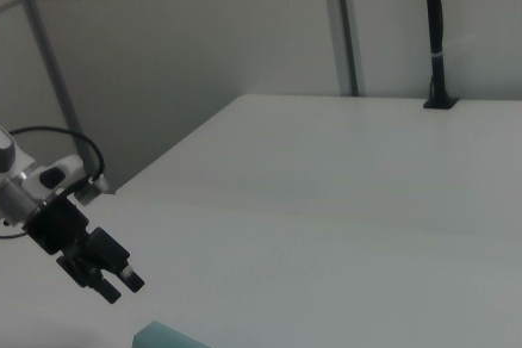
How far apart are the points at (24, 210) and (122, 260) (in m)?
0.146
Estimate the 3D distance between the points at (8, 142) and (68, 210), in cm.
12.5
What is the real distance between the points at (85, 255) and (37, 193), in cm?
10.8
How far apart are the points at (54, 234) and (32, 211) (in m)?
0.042
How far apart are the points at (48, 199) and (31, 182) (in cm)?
3.2
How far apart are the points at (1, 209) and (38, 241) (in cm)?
6.5
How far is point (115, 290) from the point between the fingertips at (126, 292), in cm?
4.5
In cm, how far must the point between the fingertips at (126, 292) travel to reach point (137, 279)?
5.7
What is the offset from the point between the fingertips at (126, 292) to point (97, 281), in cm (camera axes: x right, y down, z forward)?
-5.2, -1.6, 2.2
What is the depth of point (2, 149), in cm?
91.7
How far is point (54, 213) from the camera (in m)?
1.010
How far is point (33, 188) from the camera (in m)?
0.989
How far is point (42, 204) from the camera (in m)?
0.997
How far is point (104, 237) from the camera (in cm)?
101.1
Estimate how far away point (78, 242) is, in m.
1.024
